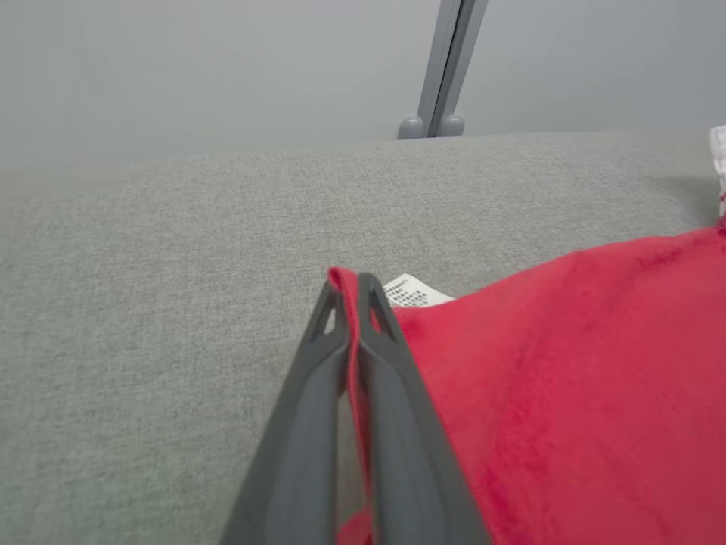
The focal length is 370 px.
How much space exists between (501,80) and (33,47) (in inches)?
24.18

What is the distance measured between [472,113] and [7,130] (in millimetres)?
656

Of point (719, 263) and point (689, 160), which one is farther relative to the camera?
point (689, 160)

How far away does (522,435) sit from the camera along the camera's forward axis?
0.129m

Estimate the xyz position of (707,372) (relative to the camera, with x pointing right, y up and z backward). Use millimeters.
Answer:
(138, -40, -145)

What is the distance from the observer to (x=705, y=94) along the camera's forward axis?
2.154ft

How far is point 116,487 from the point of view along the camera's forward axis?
11.1 cm

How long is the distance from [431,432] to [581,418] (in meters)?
0.101

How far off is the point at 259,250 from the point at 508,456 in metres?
0.137

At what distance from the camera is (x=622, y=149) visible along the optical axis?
295 mm

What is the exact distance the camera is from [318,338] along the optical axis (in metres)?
0.081

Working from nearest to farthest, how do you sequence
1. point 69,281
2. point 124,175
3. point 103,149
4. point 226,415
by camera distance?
1. point 226,415
2. point 69,281
3. point 124,175
4. point 103,149

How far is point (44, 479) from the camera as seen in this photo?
0.363 ft

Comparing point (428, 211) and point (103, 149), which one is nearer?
point (428, 211)

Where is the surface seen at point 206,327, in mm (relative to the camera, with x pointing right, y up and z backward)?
(-63, -22, -150)

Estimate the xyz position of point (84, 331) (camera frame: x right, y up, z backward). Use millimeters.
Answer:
(-112, -24, -146)

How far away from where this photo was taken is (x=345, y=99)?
1.735 ft

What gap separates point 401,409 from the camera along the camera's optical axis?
0.218 feet

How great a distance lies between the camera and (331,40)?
1.522ft

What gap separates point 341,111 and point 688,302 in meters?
0.484

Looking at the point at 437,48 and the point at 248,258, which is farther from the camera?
the point at 437,48

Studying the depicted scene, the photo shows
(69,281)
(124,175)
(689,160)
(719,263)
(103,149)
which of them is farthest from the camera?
(103,149)

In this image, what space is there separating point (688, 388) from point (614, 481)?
5.4 cm
